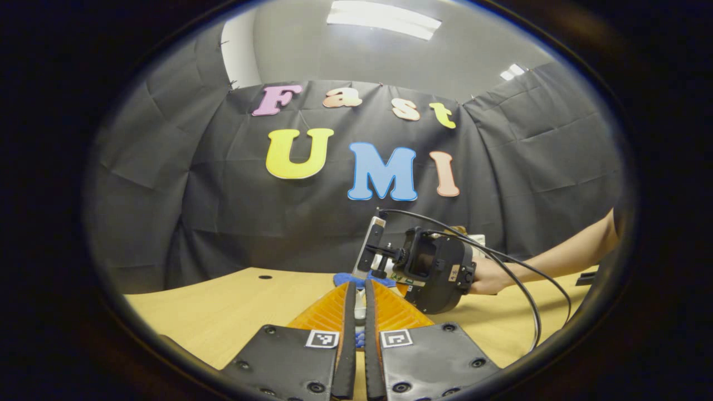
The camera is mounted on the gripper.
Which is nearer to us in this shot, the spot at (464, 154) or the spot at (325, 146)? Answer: the spot at (325, 146)
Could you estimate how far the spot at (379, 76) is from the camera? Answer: ~1136 millimeters
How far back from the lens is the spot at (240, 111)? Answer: ~804 millimeters
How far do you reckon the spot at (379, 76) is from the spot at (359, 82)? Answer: ~299 millimeters
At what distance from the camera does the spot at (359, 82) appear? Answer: ~1020 millimeters
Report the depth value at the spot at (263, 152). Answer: ~790 millimeters
